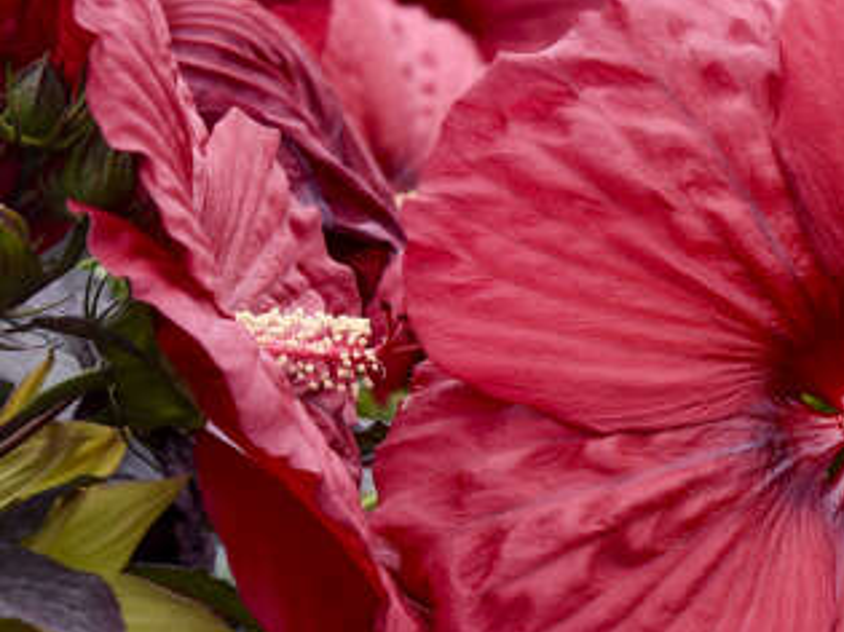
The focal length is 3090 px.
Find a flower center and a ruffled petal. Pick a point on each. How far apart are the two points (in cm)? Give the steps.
Flower center: at (314, 346), depth ≈ 63.8 cm
Ruffled petal: at (614, 220), depth ≈ 62.1 cm
Gap across the image ≈ 6.8 cm
Depth gap = 63.8 − 62.1 = 1.7 cm
Distance = √(gap across the image² + depth gap²) = √(6.8² + 1.7²) = 7.0 cm
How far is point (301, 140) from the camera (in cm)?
69.0
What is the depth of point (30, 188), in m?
0.621
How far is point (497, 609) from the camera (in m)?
0.608
